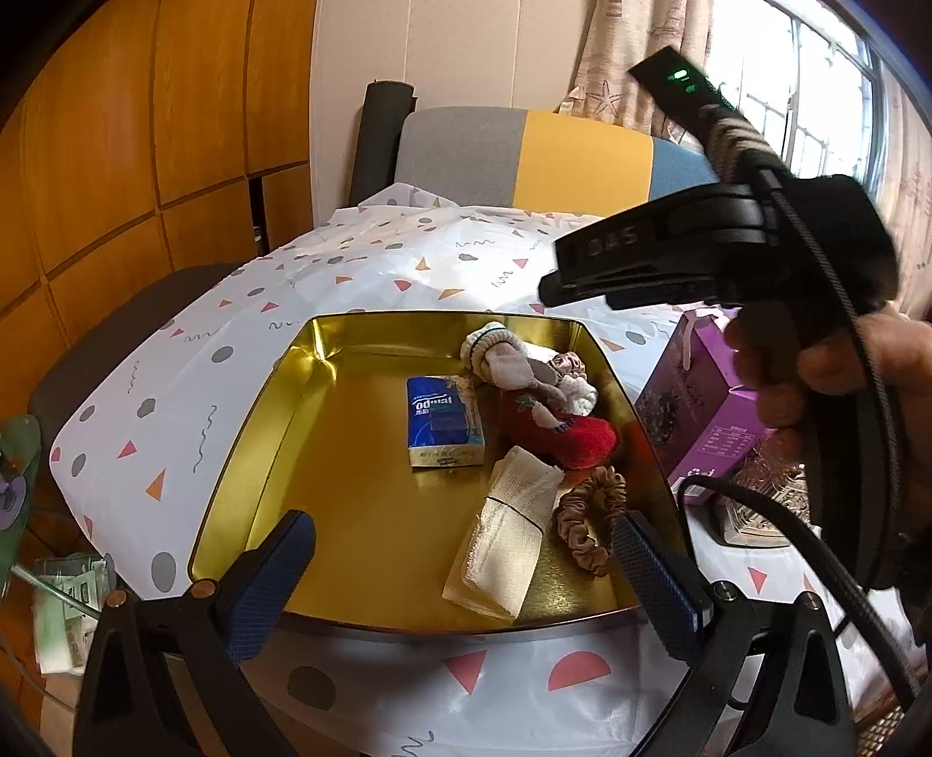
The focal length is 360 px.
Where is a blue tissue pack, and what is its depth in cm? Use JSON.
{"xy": [442, 421], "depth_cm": 25.5}
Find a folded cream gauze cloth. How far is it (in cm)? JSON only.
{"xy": [507, 541], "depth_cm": 19.1}
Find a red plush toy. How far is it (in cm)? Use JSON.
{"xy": [574, 434], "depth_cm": 24.9}
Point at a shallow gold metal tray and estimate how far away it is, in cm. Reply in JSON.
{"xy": [256, 442], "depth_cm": 23.1}
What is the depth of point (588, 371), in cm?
32.4
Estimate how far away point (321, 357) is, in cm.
35.8
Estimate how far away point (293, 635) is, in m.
0.16
